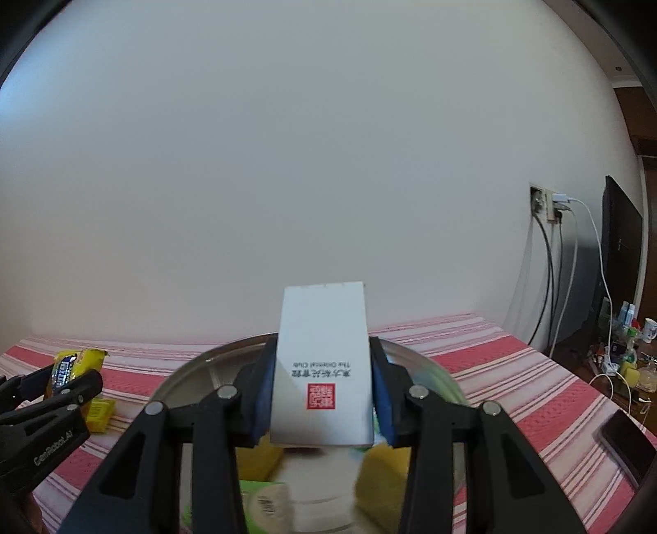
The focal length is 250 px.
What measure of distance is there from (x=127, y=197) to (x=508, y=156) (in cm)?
80.3

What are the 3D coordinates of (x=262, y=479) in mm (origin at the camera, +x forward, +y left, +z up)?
(161, 49, -168)

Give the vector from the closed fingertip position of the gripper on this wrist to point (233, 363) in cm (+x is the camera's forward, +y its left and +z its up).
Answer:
(13.6, 9.9, -5.8)

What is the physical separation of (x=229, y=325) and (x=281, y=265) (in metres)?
0.15

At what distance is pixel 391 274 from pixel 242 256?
267mm

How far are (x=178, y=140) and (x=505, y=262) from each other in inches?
28.54

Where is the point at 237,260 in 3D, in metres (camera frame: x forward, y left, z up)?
(0.408, 0.139, 0.033)

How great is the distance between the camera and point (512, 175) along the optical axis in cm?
43.3

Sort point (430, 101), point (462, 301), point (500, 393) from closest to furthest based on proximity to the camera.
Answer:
point (500, 393) < point (430, 101) < point (462, 301)

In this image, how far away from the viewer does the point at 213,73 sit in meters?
0.30

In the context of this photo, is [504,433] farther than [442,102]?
No

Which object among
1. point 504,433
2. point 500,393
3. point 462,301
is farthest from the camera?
point 462,301

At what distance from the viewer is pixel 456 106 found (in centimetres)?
37.7

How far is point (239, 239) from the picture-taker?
39.9 centimetres

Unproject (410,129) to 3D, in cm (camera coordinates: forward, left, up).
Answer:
(38.3, -16.5, 27.5)

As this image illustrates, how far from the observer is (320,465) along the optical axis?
0.587 feet

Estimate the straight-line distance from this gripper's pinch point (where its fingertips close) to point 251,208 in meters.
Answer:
0.32

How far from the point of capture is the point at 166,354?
361 millimetres

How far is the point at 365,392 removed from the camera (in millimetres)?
92

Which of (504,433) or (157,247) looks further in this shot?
(157,247)

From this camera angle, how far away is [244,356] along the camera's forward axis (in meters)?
0.28

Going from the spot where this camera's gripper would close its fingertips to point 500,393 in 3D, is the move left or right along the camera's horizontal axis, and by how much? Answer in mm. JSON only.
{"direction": "right", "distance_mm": 226}

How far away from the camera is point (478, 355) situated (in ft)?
1.07

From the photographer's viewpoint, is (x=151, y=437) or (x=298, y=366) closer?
(x=151, y=437)

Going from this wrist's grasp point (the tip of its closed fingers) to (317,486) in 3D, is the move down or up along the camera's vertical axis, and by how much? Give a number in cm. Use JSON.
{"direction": "down", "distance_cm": 13.3}

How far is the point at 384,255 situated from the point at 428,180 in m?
0.17

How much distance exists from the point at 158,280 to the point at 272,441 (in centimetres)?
42.0
